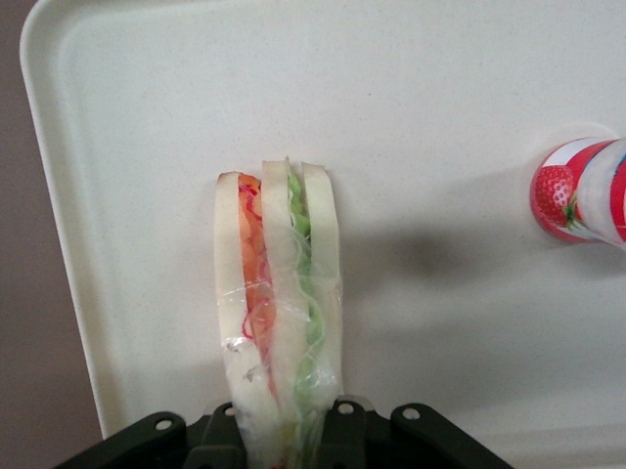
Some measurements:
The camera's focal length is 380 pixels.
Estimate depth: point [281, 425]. Point [281, 425] lies at roughly 10 centimetres from the camera.
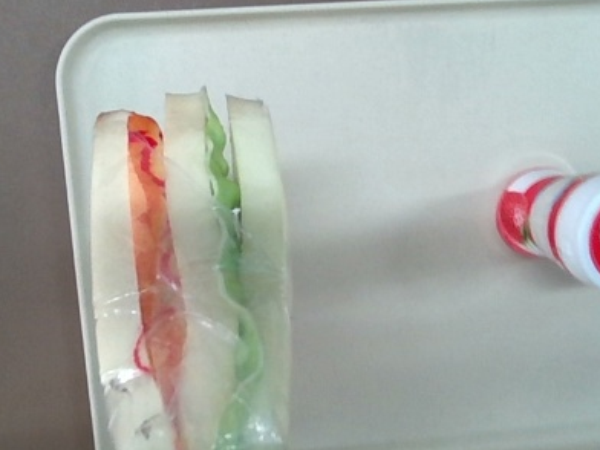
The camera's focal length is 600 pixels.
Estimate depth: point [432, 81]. Point [432, 81] lies at roughly 32 centimetres from the camera.
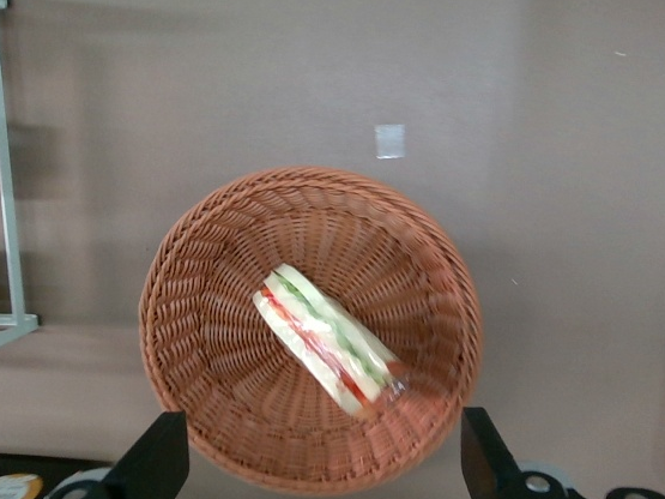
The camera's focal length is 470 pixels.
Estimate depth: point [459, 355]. Point [459, 355] lies at roughly 40 centimetres from the camera.
